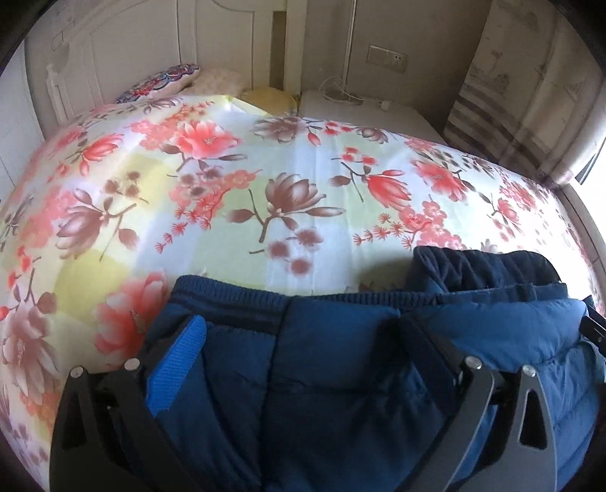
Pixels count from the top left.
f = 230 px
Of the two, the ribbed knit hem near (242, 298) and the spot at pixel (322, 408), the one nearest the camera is the spot at pixel (322, 408).
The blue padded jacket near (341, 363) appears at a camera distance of 9.5 cm.
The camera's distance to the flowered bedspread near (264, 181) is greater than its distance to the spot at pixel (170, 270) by 6.0 cm.
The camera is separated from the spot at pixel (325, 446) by 7.1 cm.
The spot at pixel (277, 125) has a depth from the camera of 28.9 cm.
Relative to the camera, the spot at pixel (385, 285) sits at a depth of 16.4 cm.
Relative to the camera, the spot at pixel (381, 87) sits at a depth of 80.9 cm.
